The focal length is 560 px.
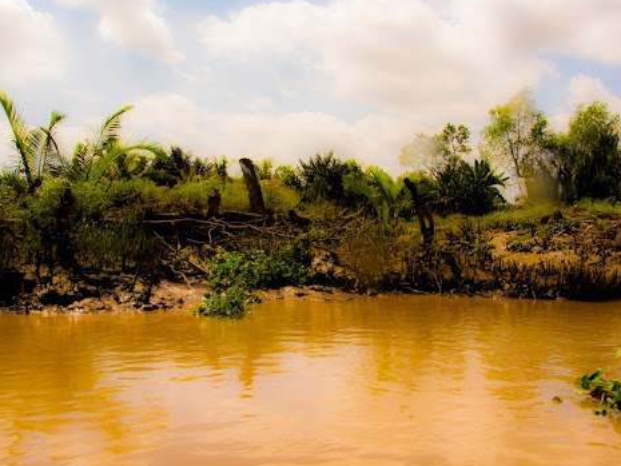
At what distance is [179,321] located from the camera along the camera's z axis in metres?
6.75

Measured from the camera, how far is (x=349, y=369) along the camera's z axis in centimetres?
385

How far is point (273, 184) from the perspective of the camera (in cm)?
2102

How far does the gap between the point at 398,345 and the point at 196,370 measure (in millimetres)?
1873

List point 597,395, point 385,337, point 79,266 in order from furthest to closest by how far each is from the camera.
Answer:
point 79,266 → point 385,337 → point 597,395

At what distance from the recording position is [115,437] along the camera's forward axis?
7.91ft

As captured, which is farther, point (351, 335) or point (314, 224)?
point (314, 224)

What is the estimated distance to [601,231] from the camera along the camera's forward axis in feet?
46.7

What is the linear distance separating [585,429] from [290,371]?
5.91 feet

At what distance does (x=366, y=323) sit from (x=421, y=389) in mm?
3111

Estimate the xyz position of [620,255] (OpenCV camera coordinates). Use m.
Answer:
(7.14, 0.52, 13.28)

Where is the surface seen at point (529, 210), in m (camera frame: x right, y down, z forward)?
(8.11, -0.84, 21.22)

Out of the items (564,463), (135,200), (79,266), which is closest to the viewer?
(564,463)

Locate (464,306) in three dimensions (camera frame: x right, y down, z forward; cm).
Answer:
(229, 110, 852)

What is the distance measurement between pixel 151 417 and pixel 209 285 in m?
6.66

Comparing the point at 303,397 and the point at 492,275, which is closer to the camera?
the point at 303,397

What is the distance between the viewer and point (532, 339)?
5.18 metres

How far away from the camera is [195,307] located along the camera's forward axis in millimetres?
8106

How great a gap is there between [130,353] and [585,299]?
752 centimetres

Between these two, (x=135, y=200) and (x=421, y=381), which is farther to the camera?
(x=135, y=200)

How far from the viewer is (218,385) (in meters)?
3.36

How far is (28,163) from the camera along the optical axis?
1227 centimetres

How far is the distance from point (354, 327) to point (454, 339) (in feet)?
3.92
